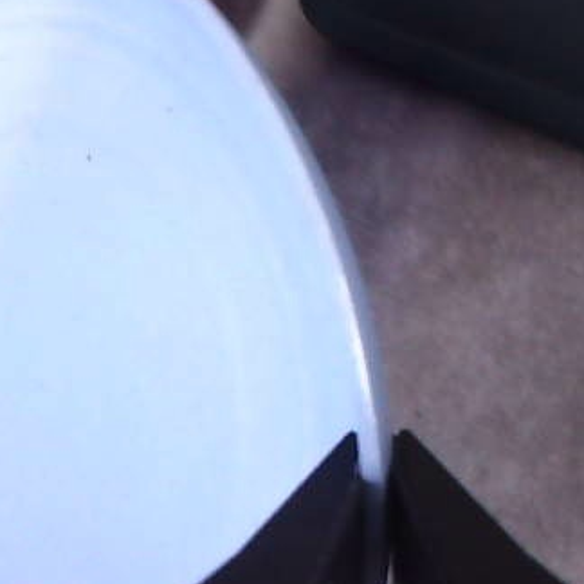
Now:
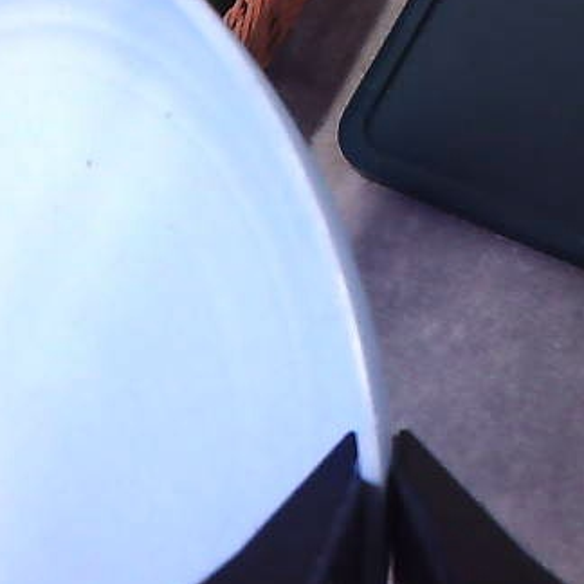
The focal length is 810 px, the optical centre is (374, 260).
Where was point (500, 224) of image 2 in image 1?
[506, 108]
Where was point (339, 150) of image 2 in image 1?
[301, 11]
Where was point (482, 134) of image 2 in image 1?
out of view
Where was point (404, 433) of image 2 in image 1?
on the gripper
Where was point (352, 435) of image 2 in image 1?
on the gripper
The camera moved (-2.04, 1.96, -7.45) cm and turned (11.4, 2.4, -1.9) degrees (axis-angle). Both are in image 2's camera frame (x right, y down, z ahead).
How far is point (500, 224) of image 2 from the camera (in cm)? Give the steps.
Match in image 1: (506, 108)
Lens distortion: small
Without the rotation = (506, 108) rotated by (-11.4, -2.4, 1.9) degrees = (472, 275)
Parallax in y = 275 − 224 = 51 px
Pixels from centre = 275 − 260 = 15 px
Depth = (focal length × move down − pixels from centre × move ahead) ÷ parallax = (810 × 1.96 − 15 × (-7.45)) ÷ 51 = (1587.6 − (-111.75)) ÷ 51 = 1699.35 ÷ 51 = 33.3 cm
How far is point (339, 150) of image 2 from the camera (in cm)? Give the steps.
Match in image 1: (301, 11)
Lens distortion: small
Without the rotation = (301, 11) rotated by (-11.4, -2.4, 1.9) degrees = (276, 176)
Parallax in x = 276 − 339 = -63 px
Pixels from centre = 276 − 374 = -98 px
Depth = (focal length × move right − pixels from centre × move ahead) ÷ parallax = (810 × (-2.04) − (-98) × (-7.45)) ÷ (-63) = (-1652.4 − 730.1) ÷ (-63) = -2382.5 ÷ (-63) = 37.8 cm
